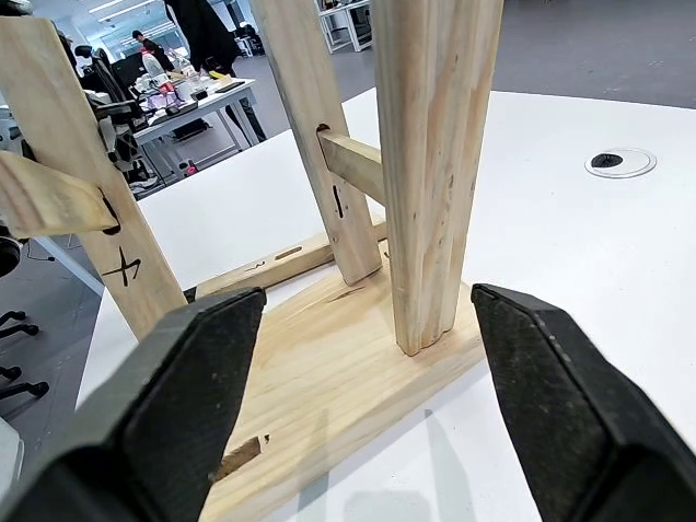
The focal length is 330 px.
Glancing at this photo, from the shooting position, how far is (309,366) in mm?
234

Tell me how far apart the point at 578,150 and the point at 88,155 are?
17.45 inches

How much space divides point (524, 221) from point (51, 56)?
0.36 meters

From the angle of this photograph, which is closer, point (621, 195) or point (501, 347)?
point (501, 347)

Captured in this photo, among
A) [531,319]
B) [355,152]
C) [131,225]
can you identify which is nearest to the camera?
[531,319]

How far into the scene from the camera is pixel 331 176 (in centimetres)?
24.3

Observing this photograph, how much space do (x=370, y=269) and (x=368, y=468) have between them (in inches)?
6.06

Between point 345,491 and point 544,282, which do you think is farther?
point 544,282

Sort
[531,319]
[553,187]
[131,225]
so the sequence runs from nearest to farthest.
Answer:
[531,319] < [131,225] < [553,187]

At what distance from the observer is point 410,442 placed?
7.60 inches

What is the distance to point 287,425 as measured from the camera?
0.20 meters

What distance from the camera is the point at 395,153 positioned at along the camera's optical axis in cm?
12.4

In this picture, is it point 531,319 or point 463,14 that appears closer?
point 531,319

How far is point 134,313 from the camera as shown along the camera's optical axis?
261 millimetres

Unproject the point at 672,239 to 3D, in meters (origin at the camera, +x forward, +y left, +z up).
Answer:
(0.238, -0.242, 0.016)

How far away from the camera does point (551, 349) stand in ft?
0.20

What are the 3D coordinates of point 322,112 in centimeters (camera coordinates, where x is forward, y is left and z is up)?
(22.2, 1.6, 9.6)

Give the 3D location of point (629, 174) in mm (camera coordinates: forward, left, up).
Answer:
(304, -263, 81)

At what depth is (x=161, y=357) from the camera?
6.0 cm

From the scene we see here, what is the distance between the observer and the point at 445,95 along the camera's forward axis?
113 mm

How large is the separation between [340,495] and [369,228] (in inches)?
7.29

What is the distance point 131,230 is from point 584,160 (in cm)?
42.2

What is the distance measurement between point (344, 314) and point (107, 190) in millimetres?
185
